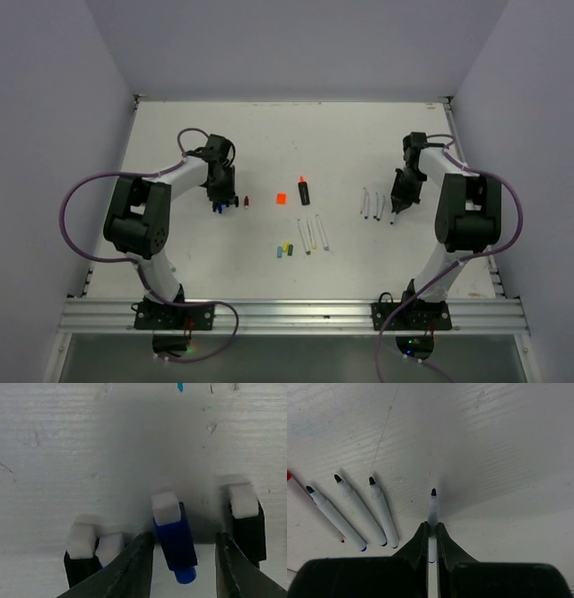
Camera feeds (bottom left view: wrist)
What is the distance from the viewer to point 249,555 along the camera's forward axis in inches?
5.46

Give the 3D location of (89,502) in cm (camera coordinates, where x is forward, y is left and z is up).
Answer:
(14.3, 2.0, -0.4)

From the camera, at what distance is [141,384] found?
11.9 cm

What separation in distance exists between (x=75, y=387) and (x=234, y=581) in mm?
77

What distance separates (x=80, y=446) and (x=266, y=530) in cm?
8.1

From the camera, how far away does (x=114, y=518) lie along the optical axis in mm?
147

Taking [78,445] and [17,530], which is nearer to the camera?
[78,445]

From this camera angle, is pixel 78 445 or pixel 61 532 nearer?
pixel 78 445

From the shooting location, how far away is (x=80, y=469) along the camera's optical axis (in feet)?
0.447

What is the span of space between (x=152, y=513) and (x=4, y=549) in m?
0.062

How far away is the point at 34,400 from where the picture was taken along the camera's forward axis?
124 millimetres

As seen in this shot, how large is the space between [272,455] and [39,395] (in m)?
0.082

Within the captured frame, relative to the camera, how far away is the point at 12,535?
153 mm

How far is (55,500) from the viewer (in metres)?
0.144

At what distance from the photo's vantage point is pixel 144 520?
0.147 m

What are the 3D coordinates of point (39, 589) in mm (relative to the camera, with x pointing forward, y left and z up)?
(169, 44, -43)

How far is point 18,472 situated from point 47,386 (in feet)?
0.113

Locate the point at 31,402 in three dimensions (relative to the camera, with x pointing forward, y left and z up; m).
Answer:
(0.124, 0.035, 0.029)

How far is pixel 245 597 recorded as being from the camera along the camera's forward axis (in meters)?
0.085

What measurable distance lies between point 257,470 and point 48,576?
99 millimetres
